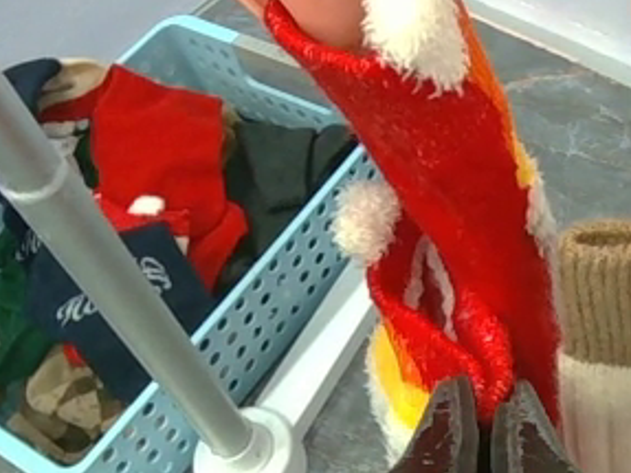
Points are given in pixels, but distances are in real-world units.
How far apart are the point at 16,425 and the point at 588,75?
0.438 m

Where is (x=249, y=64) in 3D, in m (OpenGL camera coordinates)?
(-0.041, 0.115, -0.669)

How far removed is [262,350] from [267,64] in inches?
7.87

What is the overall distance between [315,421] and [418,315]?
0.419m

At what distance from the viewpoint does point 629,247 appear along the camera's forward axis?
0.131m

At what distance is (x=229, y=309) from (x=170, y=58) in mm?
242

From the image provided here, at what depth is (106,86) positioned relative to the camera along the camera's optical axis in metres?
0.646

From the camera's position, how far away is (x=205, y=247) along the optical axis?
0.577m

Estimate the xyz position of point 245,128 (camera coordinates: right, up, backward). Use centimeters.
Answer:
(-4.3, 7.0, -65.2)

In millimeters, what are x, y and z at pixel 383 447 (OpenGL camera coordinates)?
(39, -120, -537)

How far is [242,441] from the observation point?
0.506 metres

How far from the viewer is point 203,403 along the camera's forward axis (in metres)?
0.473

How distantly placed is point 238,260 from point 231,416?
119 mm

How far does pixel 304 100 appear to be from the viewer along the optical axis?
648 millimetres

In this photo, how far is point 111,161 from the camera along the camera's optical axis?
2.035ft

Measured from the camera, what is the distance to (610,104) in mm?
646

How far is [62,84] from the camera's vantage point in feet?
2.105
